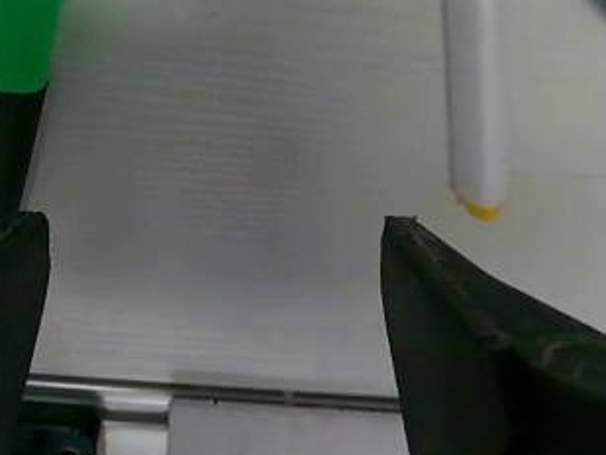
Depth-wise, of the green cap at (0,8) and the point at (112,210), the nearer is the green cap at (0,8).
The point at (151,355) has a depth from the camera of 25.0 cm.
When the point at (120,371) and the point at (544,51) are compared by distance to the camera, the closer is the point at (544,51).
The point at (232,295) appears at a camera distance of 23.4 cm.
